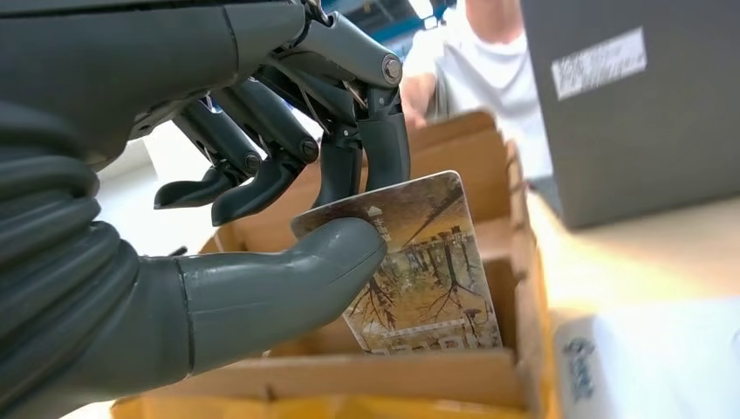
The distance between the lens and the spot at (154,140) is 0.450 metres.
